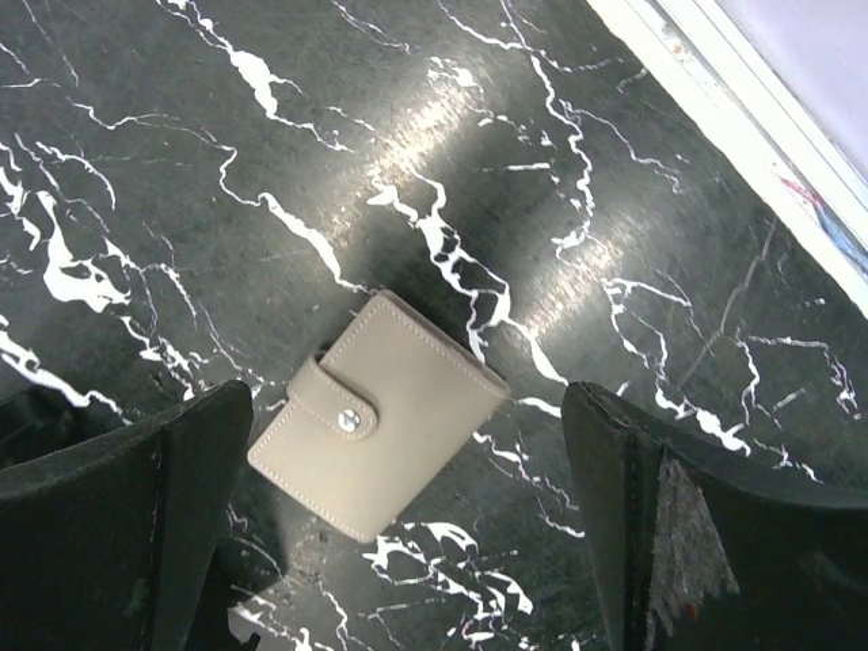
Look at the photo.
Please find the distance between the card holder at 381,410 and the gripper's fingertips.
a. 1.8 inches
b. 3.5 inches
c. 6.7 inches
b

